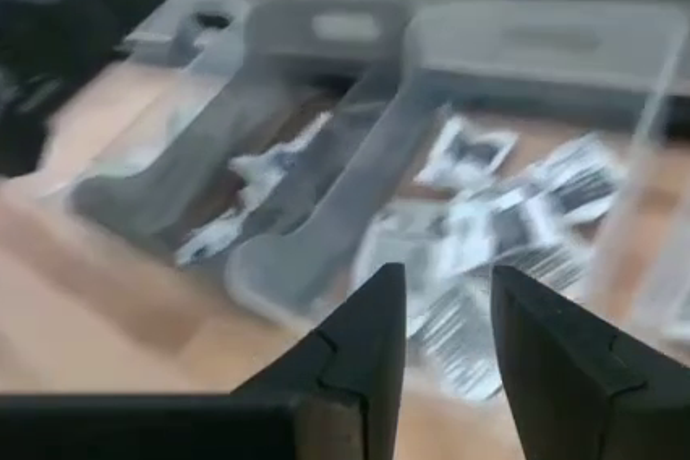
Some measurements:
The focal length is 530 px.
- what depth is the white printed packet at (472, 149) at
- 313 mm
- The white printed packet at (472, 149) right of the gripper? Yes or no?
- yes
